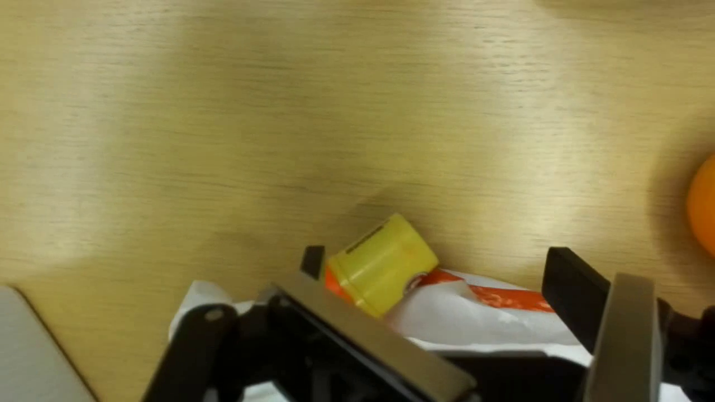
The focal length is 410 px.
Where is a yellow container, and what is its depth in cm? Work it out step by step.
Location: (389, 265)
Edge pixels: (358, 242), (404, 296)
Size in the image = √((404 - 358)² + (296 - 242)²) = 71 px
True size ≈ 3.8 cm
Distance from the camera = focal length × true size / size in the image = 410 × 3.8 / 71 = 21.9 cm
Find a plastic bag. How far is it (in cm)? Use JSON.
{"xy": [485, 321], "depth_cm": 20.8}
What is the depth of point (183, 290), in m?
0.27
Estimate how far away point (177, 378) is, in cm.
8.2
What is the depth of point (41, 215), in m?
0.27
